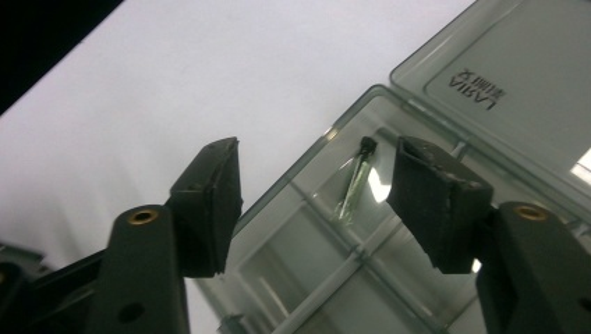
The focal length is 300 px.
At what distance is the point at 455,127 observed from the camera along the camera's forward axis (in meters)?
0.15

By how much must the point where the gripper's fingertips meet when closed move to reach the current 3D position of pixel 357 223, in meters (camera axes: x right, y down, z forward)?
(0.026, 0.025, 0.056)

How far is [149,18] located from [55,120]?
131 millimetres

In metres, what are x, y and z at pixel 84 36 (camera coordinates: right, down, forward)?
(-0.221, -0.136, 0.315)

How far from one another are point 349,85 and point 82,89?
9.94 inches

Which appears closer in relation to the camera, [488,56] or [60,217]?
[488,56]

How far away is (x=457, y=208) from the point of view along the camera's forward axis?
0.240 ft

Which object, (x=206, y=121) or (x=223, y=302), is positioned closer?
(x=223, y=302)

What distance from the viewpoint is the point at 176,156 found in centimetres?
22.5

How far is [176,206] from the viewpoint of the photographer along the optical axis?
0.07 metres

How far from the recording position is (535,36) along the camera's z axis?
16.7cm

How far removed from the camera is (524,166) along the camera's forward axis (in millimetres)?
138

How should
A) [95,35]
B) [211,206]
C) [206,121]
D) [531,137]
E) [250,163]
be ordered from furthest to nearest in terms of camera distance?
[95,35]
[206,121]
[250,163]
[531,137]
[211,206]

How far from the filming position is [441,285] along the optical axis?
5.78 inches

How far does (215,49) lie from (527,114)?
21.7cm

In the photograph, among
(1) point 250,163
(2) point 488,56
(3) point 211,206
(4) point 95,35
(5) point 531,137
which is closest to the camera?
(3) point 211,206

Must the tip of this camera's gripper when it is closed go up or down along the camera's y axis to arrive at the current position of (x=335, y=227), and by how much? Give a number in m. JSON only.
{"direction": "down", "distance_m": 0.028}

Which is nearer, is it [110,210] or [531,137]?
[531,137]

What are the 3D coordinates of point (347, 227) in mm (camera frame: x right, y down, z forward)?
(30, 34, 170)

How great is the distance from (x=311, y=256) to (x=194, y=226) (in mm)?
107

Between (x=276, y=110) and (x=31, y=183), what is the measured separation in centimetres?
23.1

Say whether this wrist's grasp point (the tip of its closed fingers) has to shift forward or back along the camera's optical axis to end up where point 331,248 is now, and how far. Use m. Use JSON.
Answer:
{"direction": "forward", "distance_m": 0.057}

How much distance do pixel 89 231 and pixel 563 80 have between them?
314 millimetres

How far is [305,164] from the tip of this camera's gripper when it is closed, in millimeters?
78

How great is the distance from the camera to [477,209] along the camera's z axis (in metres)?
0.07

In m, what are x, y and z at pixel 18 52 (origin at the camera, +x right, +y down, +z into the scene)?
(-0.306, -0.127, 0.334)

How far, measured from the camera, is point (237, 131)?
8.46 inches
